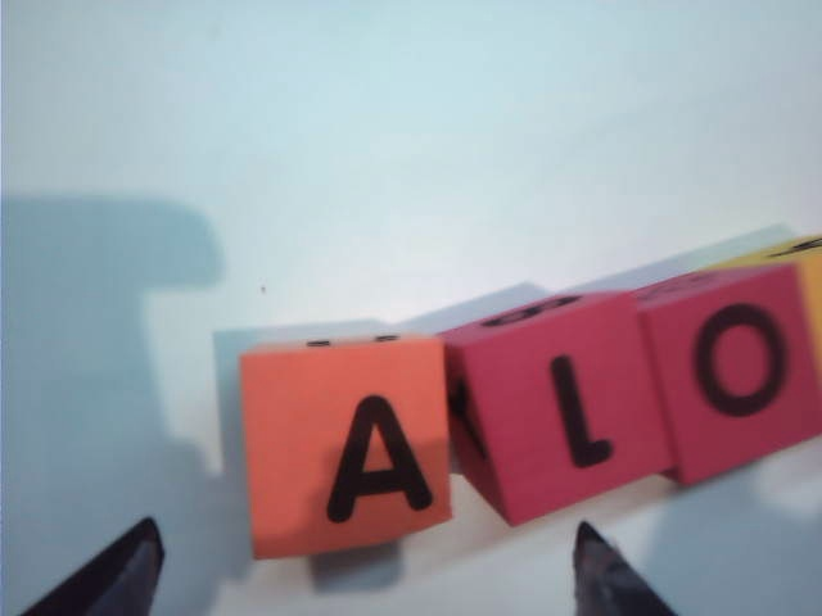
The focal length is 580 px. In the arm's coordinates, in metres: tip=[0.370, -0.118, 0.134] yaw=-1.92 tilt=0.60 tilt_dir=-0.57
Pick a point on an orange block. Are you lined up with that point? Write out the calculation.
Orange block: at (347, 416)
Where the gripper would land if lowered vertically: (353, 474)
Gap right in the image ~ -0.002 m
Gap up in the image ~ 0.014 m
Image right, in the arm's axes = (cos(yaw), sin(yaw)) = (cos(-1.92), sin(-1.92)) = (-0.342, -0.940)
Image up, in the arm's axes = (-sin(yaw), cos(yaw)) = (0.940, -0.342)
Move = gap right * image right + gap up * image up = -0.002 * (-0.342, -0.940) + 0.014 * (0.940, -0.342) = (0.014, -0.003) m
New position = tip + move = (0.370, -0.118) + (0.014, -0.003) = (0.384, -0.121) m
Distance to move = sqrt(0.014**2 + (-0.003)**2) = 0.014 m
Lined up (within 0.02 m)? 0.014 < 0.02, so yes
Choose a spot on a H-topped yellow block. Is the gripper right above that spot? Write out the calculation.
H-topped yellow block: at (803, 250)
Where the gripper would land if lowered vertically: (353, 474)
Gap right in the image ~ 0.145 m
Gap up in the image ~ 0.068 m
Image right, in the arm's axes = (cos(yaw), sin(yaw)) = (cos(-1.92), sin(-1.92)) = (-0.342, -0.940)
Image up, in the arm's axes = (-sin(yaw), cos(yaw)) = (0.940, -0.342)
Move = gap right * image right + gap up * image up = 0.145 * (-0.342, -0.940) + 0.068 * (0.940, -0.342) = (0.014, -0.160) m
New position = tip + move = (0.370, -0.118) + (0.014, -0.160) = (0.384, -0.278) m
Distance to move = sqrt(0.014**2 + (-0.160)**2) = 0.161 m
Lined up (within 0.02 m)? 0.161 >= 0.02, so no
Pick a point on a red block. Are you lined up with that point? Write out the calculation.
Red block: at (555, 416)
Where the gripper would land if lowered vertically: (353, 474)
Gap right in the image ~ 0.054 m
Gap up in the image ~ 0.014 m
Image right, in the arm's axes = (cos(yaw), sin(yaw)) = (cos(-1.92), sin(-1.92)) = (-0.342, -0.940)
Image up, in the arm's axes = (-sin(yaw), cos(yaw)) = (0.940, -0.342)
Move = gap right * image right + gap up * image up = 0.054 * (-0.342, -0.940) + 0.014 * (0.940, -0.342) = (-0.005, -0.056) m
New position = tip + move = (0.370, -0.118) + (-0.005, -0.056) = (0.365, -0.174) m
Distance to move = sqrt((-0.005)**2 + (-0.056)**2) = 0.056 m
Lined up (within 0.02 m)? 0.056 >= 0.02, so no
